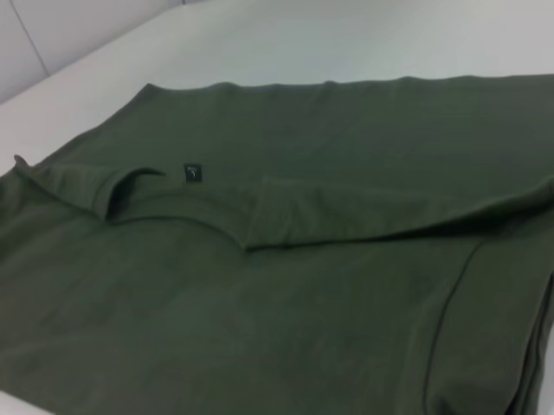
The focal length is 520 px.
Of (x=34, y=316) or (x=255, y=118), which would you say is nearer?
(x=34, y=316)

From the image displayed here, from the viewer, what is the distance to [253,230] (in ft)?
1.239

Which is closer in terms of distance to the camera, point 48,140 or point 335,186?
point 335,186

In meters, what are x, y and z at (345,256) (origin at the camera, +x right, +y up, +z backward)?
(0.040, -0.030, -0.329)

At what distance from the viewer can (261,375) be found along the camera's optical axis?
0.269 m

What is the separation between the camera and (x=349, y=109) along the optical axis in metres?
0.511

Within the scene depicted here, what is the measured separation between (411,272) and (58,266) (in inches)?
10.42

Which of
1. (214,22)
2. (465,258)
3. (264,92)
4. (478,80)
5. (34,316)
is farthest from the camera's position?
(214,22)

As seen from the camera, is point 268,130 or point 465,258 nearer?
point 465,258

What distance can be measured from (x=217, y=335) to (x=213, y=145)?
0.860 ft

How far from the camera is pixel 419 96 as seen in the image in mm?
495

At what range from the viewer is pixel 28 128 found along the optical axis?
722 mm

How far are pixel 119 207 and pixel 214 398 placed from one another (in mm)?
240

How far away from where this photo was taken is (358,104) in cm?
51.7

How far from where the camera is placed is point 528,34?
55.3cm

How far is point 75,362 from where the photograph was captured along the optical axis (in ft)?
1.010

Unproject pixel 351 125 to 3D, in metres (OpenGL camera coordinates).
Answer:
(0.063, 0.076, -0.481)

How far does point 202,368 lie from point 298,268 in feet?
0.283

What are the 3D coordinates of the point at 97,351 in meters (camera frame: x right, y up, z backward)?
(-0.109, -0.084, -0.311)

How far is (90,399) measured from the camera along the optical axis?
0.282m

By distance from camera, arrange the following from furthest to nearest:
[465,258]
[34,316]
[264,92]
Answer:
1. [264,92]
2. [34,316]
3. [465,258]

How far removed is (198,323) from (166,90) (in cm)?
46.8

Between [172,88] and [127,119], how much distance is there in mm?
90
